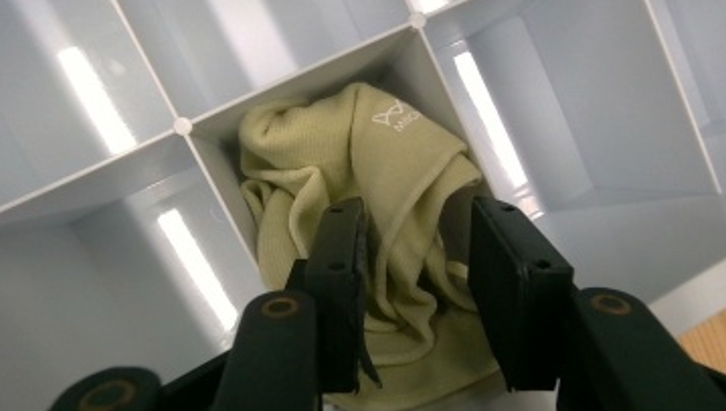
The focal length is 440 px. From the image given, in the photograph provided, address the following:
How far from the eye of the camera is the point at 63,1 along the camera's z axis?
0.143 m

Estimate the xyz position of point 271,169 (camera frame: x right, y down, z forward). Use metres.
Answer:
(-0.025, -0.010, 0.125)

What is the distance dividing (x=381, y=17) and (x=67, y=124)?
11.0 centimetres

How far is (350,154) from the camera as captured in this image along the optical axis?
116 mm

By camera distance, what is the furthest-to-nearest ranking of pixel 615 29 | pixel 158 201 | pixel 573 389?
pixel 158 201 → pixel 615 29 → pixel 573 389

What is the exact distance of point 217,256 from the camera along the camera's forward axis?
0.499ft

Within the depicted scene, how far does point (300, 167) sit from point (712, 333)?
0.188 meters

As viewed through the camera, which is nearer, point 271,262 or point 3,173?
point 271,262

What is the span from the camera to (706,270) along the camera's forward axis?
0.088 m

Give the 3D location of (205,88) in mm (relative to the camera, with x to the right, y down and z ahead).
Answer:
(-53, -39, 149)

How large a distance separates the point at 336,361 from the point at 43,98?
0.137 m

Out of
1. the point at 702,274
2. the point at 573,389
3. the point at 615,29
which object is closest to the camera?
the point at 573,389

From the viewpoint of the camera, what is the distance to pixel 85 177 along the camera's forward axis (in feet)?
0.328

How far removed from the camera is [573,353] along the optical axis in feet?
0.206

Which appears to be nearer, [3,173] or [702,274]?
[702,274]

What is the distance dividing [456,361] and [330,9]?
0.122 m

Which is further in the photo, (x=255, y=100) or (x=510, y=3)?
(x=510, y=3)

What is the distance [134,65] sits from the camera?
0.146 meters

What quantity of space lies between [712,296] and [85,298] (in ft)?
0.547

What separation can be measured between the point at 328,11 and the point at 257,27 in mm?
25

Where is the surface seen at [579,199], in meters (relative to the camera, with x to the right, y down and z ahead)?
(0.083, -0.002, 0.164)

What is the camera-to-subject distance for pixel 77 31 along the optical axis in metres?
0.144

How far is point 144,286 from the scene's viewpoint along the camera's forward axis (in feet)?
0.495
